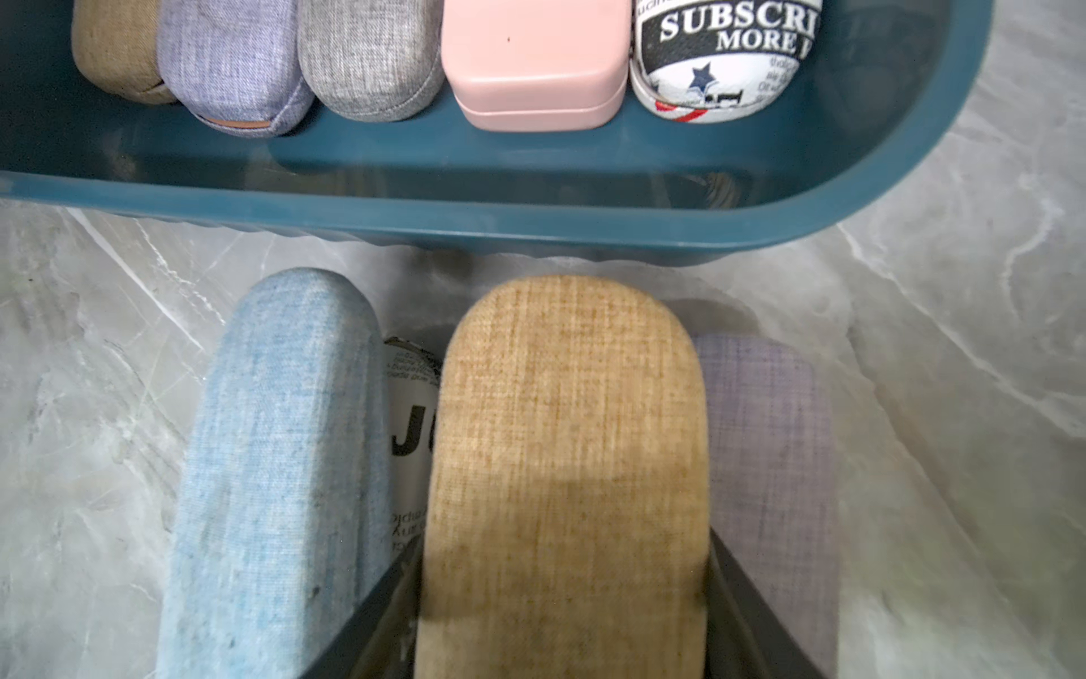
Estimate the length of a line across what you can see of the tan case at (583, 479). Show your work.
Real size ~ 5.6 cm
Edge pixels: (431, 475), (708, 483)
Size in pixels = sqrt((708 - 431)**2 + (483 - 475)**2) = 277 px
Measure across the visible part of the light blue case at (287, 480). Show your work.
Real size ~ 5.2 cm
Edge pixels: (184, 466), (389, 495)
Size in pixels = sqrt((389 - 184)**2 + (495 - 466)**2) = 207 px
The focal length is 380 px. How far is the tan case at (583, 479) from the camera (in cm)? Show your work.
Distance from the camera = focal length * real size / size in pixels = 380 * 5.6 / 277 = 7.7 cm
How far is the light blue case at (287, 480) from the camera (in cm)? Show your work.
Distance from the camera = focal length * real size / size in pixels = 380 * 5.2 / 207 = 9.5 cm
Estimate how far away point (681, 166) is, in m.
0.15
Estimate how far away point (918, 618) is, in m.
0.13
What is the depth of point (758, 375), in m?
0.11
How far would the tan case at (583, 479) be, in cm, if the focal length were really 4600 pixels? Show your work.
Distance from the camera = focal length * real size / size in pixels = 4600 * 5.6 / 277 = 93.0 cm
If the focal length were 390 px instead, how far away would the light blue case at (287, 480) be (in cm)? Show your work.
Distance from the camera = focal length * real size / size in pixels = 390 * 5.2 / 207 = 9.8 cm
